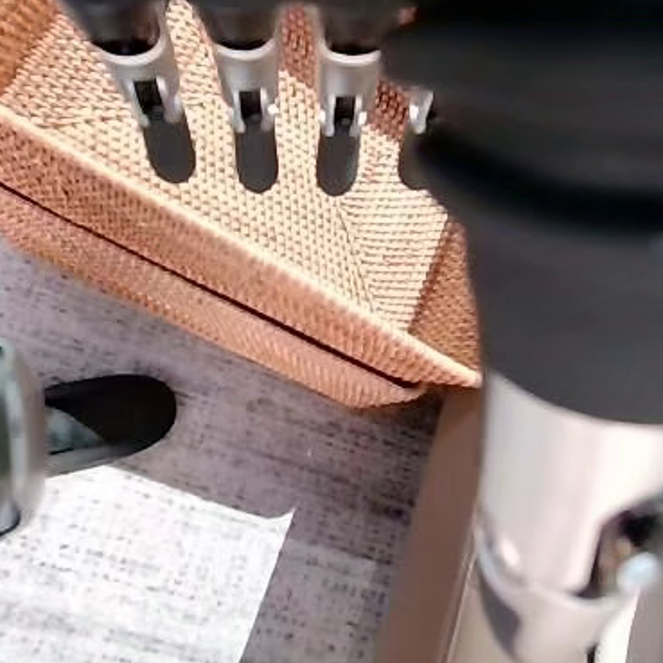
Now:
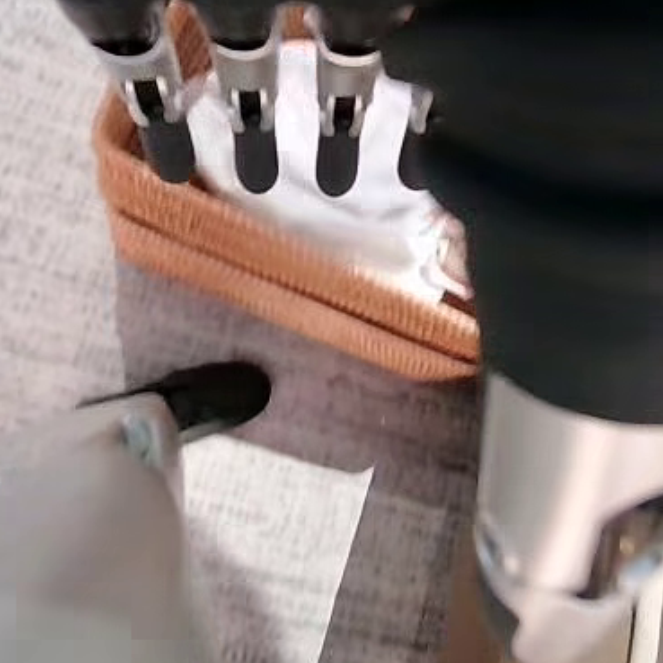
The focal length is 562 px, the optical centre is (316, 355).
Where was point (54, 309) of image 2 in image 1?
out of view
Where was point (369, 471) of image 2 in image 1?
[288, 514]
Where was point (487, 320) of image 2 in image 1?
on the gripper
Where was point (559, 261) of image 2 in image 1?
on the gripper
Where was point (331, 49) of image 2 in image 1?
on the gripper
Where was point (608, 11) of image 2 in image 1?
on the gripper
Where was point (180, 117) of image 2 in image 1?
on the gripper
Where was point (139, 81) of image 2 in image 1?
on the gripper
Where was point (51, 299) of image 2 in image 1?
out of view
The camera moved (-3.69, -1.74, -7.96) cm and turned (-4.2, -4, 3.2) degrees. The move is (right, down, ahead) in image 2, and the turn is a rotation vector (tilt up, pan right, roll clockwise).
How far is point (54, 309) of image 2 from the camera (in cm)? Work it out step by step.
Match in image 1: out of view, so can't triangulate
Depth by eye ≈ 53.2 cm
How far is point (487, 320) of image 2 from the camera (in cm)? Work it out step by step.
Match in image 1: it moves with the camera, so can't triangulate
Depth by eye ≈ 8.2 cm
